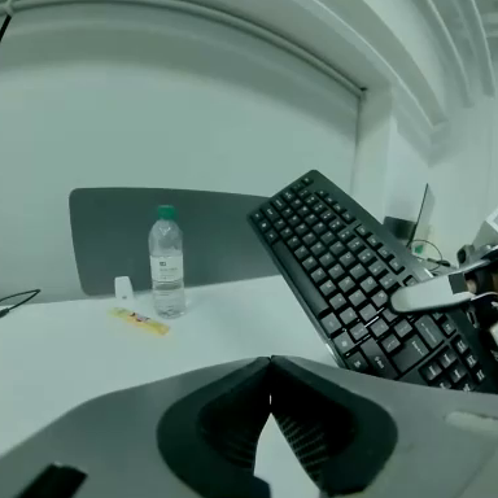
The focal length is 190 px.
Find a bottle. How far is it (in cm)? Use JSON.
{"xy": [166, 265], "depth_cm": 33.0}
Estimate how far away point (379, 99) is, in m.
0.903
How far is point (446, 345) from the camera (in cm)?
13.9
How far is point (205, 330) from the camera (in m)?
0.352
